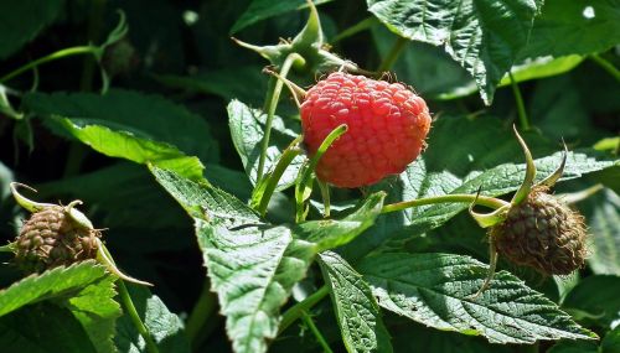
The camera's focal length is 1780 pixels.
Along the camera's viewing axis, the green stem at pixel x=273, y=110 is 28.6 centimetres out.
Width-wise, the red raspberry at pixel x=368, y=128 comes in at 2.0 centimetres.
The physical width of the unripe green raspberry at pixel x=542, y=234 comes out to 1.4 centimetres.
